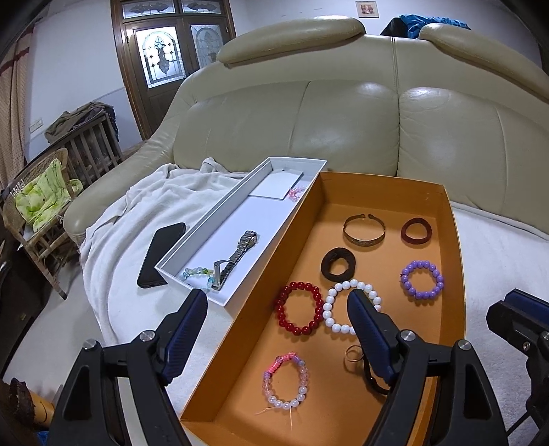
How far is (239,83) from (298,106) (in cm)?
31.6

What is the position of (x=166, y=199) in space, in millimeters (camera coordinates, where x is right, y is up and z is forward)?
(-255, 58, 466)

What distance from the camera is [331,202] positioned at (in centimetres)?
35.6

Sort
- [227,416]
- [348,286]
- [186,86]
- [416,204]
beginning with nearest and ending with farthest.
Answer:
[227,416] < [348,286] < [416,204] < [186,86]

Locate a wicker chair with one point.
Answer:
(10, 218)

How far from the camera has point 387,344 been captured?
0.214 feet

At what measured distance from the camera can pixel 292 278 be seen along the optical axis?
264 millimetres

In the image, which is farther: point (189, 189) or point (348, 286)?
point (189, 189)

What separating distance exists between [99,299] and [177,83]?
10.377ft

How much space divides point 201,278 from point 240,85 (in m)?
0.658

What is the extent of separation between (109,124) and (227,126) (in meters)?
1.574

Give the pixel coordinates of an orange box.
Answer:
(449, 260)

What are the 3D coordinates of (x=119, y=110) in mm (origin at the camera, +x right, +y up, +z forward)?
(-1803, 1341, 1807)

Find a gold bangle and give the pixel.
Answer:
(363, 232)

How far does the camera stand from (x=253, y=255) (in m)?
0.304

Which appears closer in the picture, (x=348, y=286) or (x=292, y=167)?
(x=348, y=286)

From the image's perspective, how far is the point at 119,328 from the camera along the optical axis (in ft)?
0.888

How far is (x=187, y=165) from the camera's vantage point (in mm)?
665

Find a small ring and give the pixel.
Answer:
(353, 356)

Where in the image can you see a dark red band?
(416, 231)

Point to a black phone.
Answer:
(162,253)

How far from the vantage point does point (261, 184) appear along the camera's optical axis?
45.0 centimetres

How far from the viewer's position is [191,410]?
0.120m
